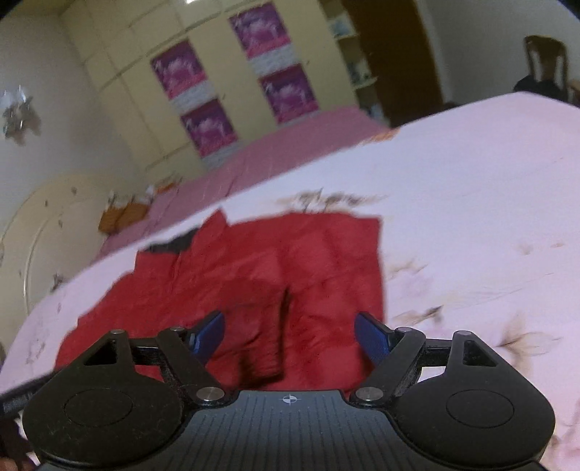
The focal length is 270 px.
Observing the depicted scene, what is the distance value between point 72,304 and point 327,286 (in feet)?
2.12

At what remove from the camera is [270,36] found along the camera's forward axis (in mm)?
1657

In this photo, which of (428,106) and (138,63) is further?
(428,106)

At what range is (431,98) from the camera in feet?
7.72

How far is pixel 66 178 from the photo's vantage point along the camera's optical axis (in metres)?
1.28

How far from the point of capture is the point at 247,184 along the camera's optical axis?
51.03 inches

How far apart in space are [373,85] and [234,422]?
287.6cm

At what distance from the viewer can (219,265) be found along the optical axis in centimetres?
36.0

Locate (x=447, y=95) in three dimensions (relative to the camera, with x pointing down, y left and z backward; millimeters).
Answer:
(-1687, -1694, -2324)

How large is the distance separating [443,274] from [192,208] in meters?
1.39

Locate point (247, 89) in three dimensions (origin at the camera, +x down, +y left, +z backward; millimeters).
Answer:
(-1293, 376, -1939)

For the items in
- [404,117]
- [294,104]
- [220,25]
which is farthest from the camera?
[404,117]

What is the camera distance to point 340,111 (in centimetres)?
168.0

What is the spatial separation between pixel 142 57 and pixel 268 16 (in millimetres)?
1069

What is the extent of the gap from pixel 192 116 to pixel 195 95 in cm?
18.9

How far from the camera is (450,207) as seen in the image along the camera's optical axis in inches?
11.37

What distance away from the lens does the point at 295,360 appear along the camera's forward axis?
0.22 metres

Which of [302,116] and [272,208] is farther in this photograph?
[302,116]

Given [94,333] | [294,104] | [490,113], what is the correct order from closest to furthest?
[94,333] < [490,113] < [294,104]

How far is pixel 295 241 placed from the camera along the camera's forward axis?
0.34 meters

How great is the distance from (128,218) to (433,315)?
184.3cm

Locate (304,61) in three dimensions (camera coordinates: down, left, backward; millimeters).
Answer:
(-1507, -91, -1826)

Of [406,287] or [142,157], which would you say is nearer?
[406,287]
